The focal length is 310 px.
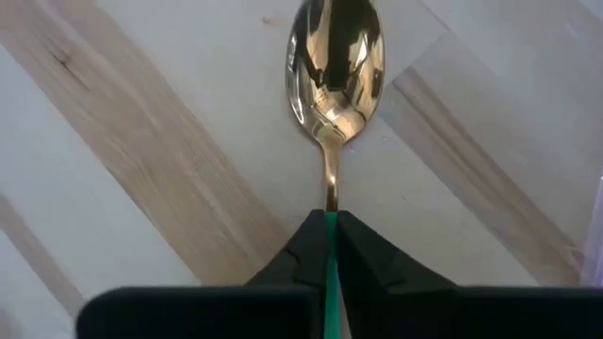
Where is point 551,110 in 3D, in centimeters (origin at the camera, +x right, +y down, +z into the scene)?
(9.0, -2.2, 10.9)

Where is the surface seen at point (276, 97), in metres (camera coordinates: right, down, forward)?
(-0.010, -0.028, 0.115)

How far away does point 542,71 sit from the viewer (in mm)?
110

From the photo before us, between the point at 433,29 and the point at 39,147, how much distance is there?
0.515 ft

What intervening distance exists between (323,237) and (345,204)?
0.029m

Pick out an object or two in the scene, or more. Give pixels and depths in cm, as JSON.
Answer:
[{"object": "gold bowl", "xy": [335, 65], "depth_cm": 10.2}]

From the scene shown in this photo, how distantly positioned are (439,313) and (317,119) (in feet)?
0.244

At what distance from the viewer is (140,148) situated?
0.116 meters

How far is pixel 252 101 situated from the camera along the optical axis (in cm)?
11.5

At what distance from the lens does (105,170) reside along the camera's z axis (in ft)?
0.383

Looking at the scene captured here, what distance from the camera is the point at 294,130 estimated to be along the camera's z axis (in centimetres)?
11.4

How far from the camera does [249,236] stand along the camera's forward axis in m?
0.113

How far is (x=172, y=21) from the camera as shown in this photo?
11.8cm

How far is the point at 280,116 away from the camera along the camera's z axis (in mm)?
114
